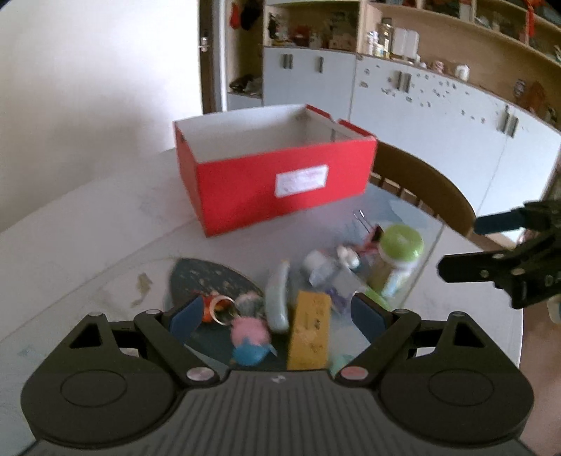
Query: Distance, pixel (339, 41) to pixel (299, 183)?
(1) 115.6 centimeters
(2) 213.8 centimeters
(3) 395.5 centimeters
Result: 2
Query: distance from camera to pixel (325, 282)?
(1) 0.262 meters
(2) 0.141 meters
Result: 1
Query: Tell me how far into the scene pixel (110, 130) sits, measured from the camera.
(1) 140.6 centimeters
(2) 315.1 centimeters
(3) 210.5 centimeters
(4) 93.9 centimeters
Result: 4
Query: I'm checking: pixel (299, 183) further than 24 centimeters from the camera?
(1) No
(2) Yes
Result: 2
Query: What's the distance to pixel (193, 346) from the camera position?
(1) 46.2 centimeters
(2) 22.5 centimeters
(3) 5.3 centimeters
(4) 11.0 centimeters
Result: 2
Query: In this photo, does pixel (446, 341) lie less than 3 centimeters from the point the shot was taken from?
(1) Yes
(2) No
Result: 2
